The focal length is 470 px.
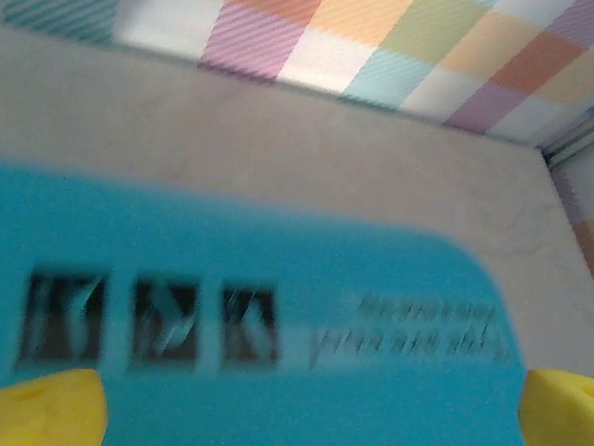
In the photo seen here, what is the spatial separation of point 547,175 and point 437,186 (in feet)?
0.82

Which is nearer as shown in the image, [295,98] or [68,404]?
[68,404]

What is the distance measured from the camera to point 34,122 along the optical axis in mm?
383

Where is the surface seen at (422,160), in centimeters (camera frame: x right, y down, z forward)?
(15.8, -7.8, 58.9)

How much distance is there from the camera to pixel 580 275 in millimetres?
638

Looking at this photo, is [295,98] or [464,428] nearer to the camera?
[464,428]

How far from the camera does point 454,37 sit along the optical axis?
0.52 metres

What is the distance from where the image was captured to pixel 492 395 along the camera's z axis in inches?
7.60

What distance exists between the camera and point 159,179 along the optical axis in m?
0.41

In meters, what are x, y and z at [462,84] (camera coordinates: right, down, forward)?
(0.211, -0.176, 0.593)

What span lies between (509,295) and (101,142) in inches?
18.45

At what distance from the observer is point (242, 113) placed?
48.8 cm

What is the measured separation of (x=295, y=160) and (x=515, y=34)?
29.3 centimetres

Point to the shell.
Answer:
(293, 410)

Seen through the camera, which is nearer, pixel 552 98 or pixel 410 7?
pixel 410 7

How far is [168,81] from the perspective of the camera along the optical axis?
0.46m

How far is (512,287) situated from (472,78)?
0.26m

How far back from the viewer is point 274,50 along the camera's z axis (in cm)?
49.5
